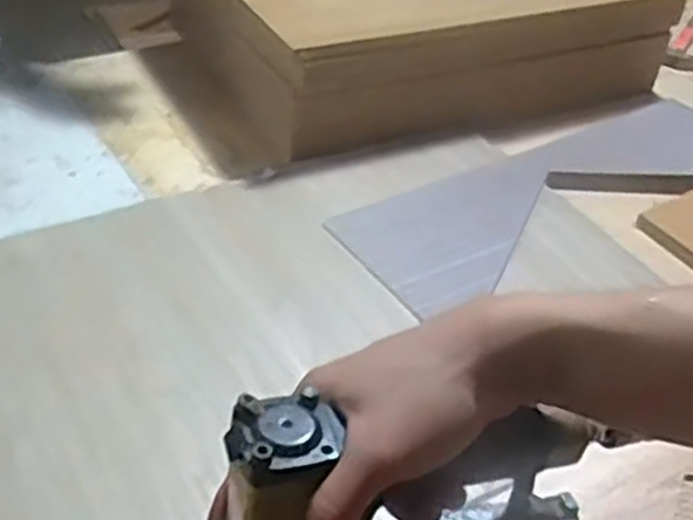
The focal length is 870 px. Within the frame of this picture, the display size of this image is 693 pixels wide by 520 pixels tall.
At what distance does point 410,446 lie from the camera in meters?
0.353

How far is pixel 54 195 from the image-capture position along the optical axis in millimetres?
914

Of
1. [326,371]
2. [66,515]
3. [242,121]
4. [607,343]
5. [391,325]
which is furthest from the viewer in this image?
[242,121]

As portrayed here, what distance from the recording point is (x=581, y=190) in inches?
40.97

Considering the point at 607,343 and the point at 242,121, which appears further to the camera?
the point at 242,121

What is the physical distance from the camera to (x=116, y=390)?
69.4cm

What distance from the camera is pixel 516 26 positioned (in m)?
1.041

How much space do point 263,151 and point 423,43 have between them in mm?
221

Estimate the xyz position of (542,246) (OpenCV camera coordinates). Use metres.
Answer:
(0.206, -0.014, 0.915)

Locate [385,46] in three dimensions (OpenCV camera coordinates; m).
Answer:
(0.042, -0.236, 0.950)

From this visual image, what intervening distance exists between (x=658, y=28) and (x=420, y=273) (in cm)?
60.2

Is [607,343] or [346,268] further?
[346,268]

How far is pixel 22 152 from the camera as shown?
0.955 meters

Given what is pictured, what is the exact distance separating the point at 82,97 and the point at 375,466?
0.833m

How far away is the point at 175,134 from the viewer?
1.023 meters

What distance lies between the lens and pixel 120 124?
102.3 cm

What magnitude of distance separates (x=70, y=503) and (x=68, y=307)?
0.190 metres

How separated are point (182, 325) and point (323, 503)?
1.423 feet

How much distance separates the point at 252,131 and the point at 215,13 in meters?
0.157

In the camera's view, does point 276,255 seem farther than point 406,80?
No

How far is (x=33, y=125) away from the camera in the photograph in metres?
0.993

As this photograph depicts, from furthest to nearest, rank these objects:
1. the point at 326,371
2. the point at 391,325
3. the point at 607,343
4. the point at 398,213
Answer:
the point at 398,213
the point at 391,325
the point at 326,371
the point at 607,343

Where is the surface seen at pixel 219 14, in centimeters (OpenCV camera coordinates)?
(-15.2, -29.6, 103.7)
